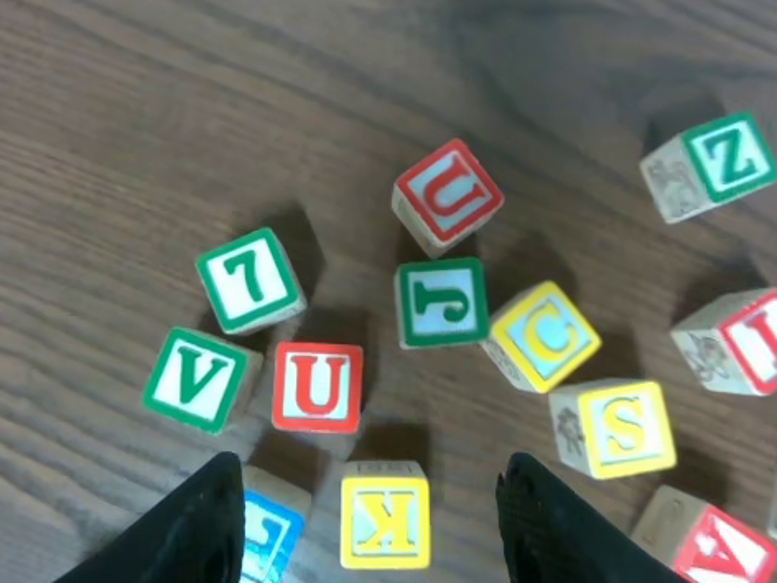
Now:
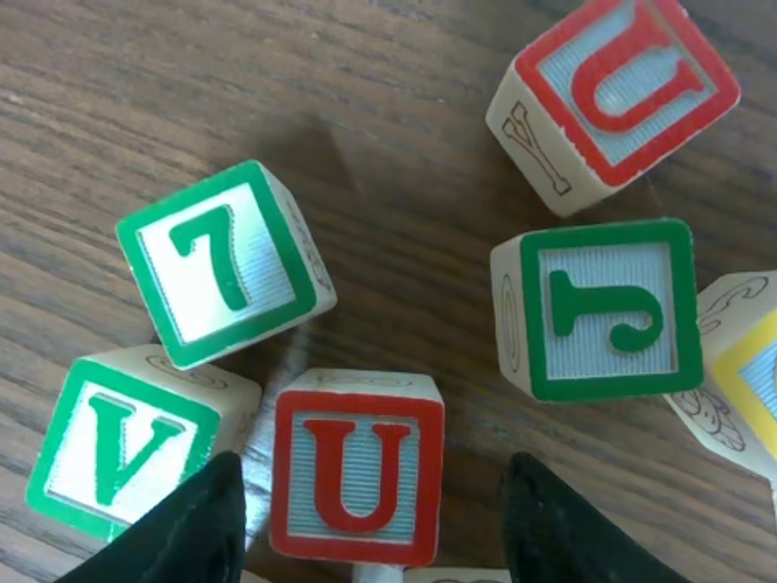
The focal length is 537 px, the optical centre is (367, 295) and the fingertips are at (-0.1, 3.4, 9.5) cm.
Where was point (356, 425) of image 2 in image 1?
[317, 359]
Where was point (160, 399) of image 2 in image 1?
[216, 348]
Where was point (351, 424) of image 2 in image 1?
[315, 358]
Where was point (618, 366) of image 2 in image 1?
[447, 328]
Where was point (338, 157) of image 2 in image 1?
[309, 225]
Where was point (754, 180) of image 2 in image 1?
[536, 240]
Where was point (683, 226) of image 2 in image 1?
[477, 261]
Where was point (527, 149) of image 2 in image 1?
[408, 222]
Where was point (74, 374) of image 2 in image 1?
[171, 336]
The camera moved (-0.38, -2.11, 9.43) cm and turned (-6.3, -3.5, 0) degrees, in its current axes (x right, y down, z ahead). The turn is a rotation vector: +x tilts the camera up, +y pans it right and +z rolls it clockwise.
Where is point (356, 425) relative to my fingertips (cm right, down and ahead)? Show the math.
Match in image 1: (317, 359)
Lens distortion: small
With the camera's turn undone = (317, 359) rotated by (6.3, 3.5, 0) degrees = (350, 300)
Parallax in y = 300 − 425 = -125 px
Pixels from centre = 300 − 295 = 5 px
Depth = (focal length × move down − pixels from centre × move ahead) ÷ parallax = (537 × (-2.11) − 5 × 9.43) ÷ (-125) = (-1133.07 − 47.15) ÷ (-125) = -1180.22 ÷ (-125) = 9.4 cm
Right of the camera = (x − centre x) × depth ÷ focal length = (356 − 367) × 9.4 ÷ 537 = -0.2 cm
Down from the camera = (y − centre y) × depth ÷ focal length = (425 − 295) × 9.4 ÷ 537 = 2.3 cm
Offset = (right, down, depth) − fingertips = (-0.2, 2.3, 9.4) − (-0.1, 3.4, 9.5) = (-0.1, -1.1, -0.1) cm
Is that point where the fingertips would close? yes
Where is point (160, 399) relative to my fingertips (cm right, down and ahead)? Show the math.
Match in image 1: (216, 348)
Lens distortion: small
With the camera's turn undone = (216, 348) rotated by (6.3, 3.5, 0) degrees = (251, 288)
Parallax in y = 288 − 399 = -111 px
Pixels from centre = 288 − 295 = -7 px
Depth = (focal length × move down − pixels from centre × move ahead) ÷ parallax = (537 × (-2.11) − (-7) × 9.43) ÷ (-111) = (-1133.07 − (-66.01)) ÷ (-111) = -1067.06 ÷ (-111) = 9.6 cm
Right of the camera = (x − centre x) × depth ÷ focal length = (160 − 367) × 9.6 ÷ 537 = -3.7 cm
Down from the camera = (y − centre y) × depth ÷ focal length = (399 − 295) × 9.6 ÷ 537 = 1.9 cm
Offset = (right, down, depth) − fingertips = (-3.7, 1.9, 9.6) − (-0.1, 3.4, 9.5) = (-3.6, -1.5, 0.1) cm
Is that point where the fingertips would close? maybe
